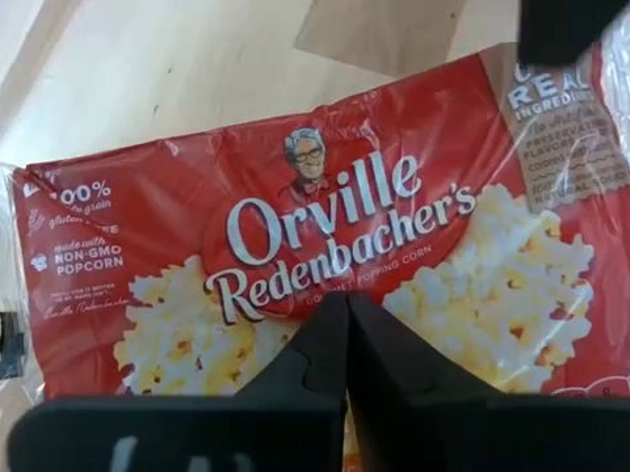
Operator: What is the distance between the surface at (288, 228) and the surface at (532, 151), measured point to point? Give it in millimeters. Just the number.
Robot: 64
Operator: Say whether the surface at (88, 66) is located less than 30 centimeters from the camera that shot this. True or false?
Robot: True.
